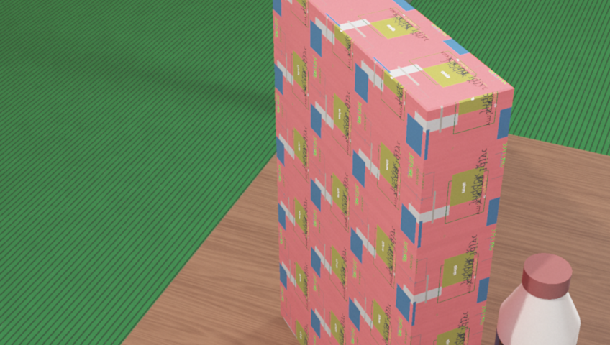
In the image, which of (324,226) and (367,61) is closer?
(367,61)

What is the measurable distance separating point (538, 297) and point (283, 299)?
0.223 metres

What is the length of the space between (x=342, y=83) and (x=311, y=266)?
0.572ft

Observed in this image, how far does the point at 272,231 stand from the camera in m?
0.907

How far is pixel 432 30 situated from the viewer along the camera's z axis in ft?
1.891

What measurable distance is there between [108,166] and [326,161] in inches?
74.24

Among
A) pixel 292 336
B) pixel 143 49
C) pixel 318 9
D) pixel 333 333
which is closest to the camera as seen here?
pixel 318 9

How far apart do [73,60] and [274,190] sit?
2.063 meters

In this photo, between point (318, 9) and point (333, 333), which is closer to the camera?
point (318, 9)

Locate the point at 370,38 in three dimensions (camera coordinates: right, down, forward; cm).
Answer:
(3.6, -7.4, 56.9)

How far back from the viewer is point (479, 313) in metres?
0.614

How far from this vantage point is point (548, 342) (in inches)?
25.84

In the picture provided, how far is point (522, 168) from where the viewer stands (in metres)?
0.983

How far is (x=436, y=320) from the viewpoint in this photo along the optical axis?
600mm

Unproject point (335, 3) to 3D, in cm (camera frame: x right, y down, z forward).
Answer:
(1.8, -9.9, 60.5)

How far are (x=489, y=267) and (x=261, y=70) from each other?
89.84 inches

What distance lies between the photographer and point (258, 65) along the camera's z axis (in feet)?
9.406

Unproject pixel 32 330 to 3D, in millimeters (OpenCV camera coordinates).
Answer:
(-531, 309, 2014)

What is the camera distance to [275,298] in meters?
0.836

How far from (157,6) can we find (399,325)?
105.29 inches

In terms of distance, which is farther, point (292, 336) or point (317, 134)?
point (292, 336)

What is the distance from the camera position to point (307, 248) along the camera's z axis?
72.2 centimetres

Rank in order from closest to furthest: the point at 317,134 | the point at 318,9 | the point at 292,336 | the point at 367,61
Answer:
the point at 367,61
the point at 318,9
the point at 317,134
the point at 292,336
